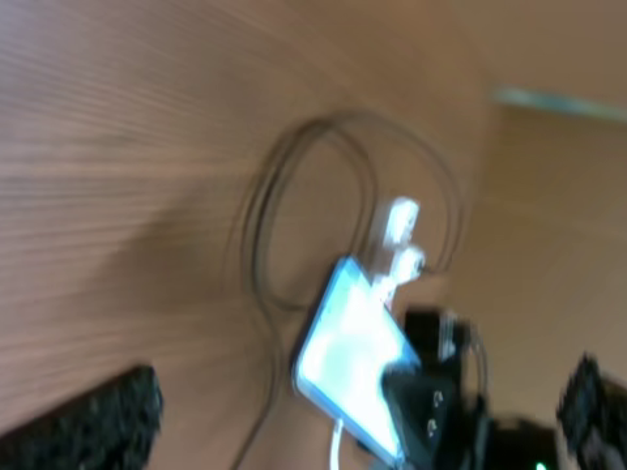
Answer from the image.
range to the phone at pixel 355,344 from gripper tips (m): 0.151
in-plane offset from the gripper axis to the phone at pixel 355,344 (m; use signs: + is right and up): [-0.007, -0.090]
